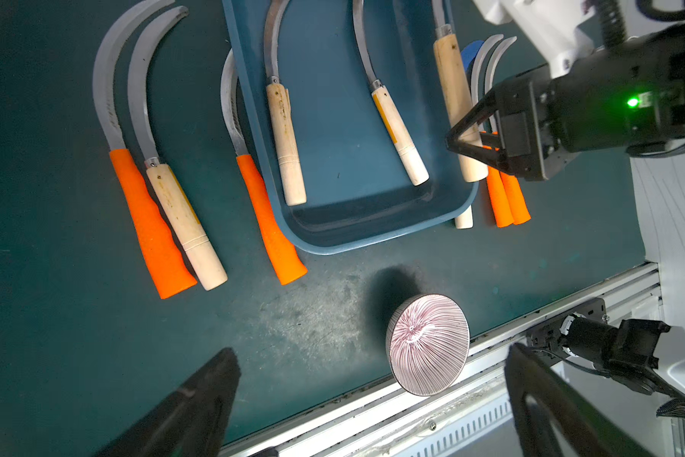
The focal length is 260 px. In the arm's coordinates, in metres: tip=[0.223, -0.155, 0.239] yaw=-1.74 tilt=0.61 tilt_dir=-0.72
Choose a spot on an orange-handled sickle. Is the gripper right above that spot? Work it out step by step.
Orange-handled sickle: at (171, 275)
Where the gripper would land: (300, 277)
Offset right in the image ≈ -0.124 m
Offset up in the image ≈ 0.009 m
Image right, in the arm's axes = (cos(yaw), sin(yaw)) = (cos(-1.74), sin(-1.74)) = (-0.168, -0.986)
Image up, in the arm's axes = (-sin(yaw), cos(yaw)) = (0.986, -0.168)
Move = offset right × image right + offset up × image up = -0.124 × (-0.168, -0.986) + 0.009 × (0.986, -0.168) = (0.030, 0.121) m
New position = tip + move = (0.223, -0.155) + (0.030, 0.121) = (0.253, -0.034) m
Distance to move = √(0.030² + 0.121²) = 0.125 m
Lined up (within 0.02 m)? 0.125 ≥ 0.02, so no
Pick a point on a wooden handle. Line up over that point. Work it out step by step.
Wooden handle: at (171, 196)
Where the gripper would land: (300, 277)
Offset right in the image ≈ -0.125 m
Offset up in the image ≈ 0.082 m
Image right, in the arm's axes = (cos(yaw), sin(yaw)) = (cos(-1.74), sin(-1.74)) = (-0.168, -0.986)
Image up, in the arm's axes = (-sin(yaw), cos(yaw)) = (0.986, -0.168)
Move = offset right × image right + offset up × image up = -0.125 × (-0.168, -0.986) + 0.082 × (0.986, -0.168) = (0.102, 0.109) m
New position = tip + move = (0.223, -0.155) + (0.102, 0.109) = (0.325, -0.046) m
Distance to move = √(0.102² + 0.109²) = 0.149 m
Lined up before the move (within 0.02 m)? 0.149 ≥ 0.02, so no
